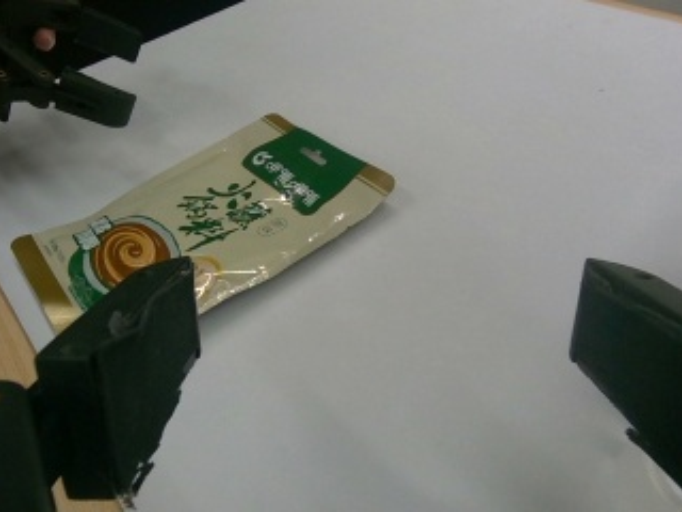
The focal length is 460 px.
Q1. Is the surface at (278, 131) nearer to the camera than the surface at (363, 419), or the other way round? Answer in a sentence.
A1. Of the surface at (363, 419) and the surface at (278, 131), the lower depth value goes to the surface at (363, 419).

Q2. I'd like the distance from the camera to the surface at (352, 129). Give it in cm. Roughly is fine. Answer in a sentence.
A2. The z-distance from the camera to the surface at (352, 129) is 32 cm.

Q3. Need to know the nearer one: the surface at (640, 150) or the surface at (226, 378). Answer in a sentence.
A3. The surface at (640, 150) and the surface at (226, 378) differ in depth, and the closer of them is the surface at (226, 378).

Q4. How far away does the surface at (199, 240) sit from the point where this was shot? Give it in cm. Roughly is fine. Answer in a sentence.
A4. The distance between the lens and the surface at (199, 240) is 25 cm.

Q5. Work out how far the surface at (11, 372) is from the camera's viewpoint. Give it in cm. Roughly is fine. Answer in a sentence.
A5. From the viewpoint of this photo, the surface at (11, 372) is 22 cm away.

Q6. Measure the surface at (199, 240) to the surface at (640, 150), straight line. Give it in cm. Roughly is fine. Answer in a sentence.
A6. Measured point to point, the surface at (199, 240) and the surface at (640, 150) are 27 cm apart.

